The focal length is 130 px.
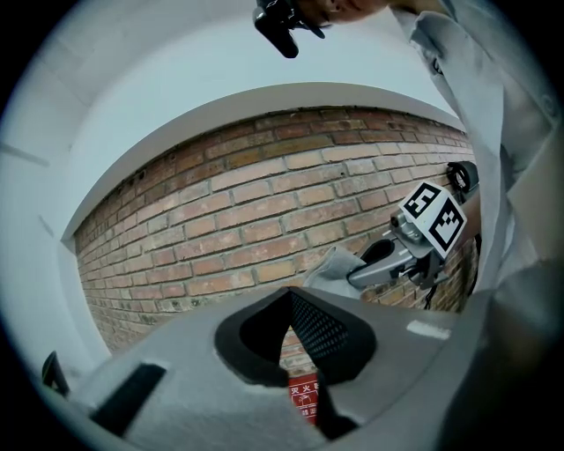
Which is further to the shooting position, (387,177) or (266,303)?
(387,177)

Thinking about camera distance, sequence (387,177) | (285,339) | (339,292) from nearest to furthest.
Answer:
(339,292) → (285,339) → (387,177)

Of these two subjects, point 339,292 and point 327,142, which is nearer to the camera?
point 339,292

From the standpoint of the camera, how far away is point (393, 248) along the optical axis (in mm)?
171

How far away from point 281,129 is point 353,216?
36.5cm

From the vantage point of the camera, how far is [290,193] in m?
0.378

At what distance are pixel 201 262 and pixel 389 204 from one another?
0.638m

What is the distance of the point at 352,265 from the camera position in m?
0.183

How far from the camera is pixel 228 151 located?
382 mm

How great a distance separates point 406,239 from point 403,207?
5.1 centimetres

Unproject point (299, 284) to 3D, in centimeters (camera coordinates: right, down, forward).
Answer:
(4.3, 17.1, 36.0)

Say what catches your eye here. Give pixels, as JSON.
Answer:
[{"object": "box", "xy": [303, 395]}]

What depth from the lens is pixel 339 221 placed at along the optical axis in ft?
1.232

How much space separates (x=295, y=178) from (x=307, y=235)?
0.172 m

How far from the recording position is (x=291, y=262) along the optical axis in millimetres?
365

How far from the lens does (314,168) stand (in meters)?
0.384

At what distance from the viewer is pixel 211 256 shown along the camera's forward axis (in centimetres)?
36.4

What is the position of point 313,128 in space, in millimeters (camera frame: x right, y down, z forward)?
(99, -330, 392)
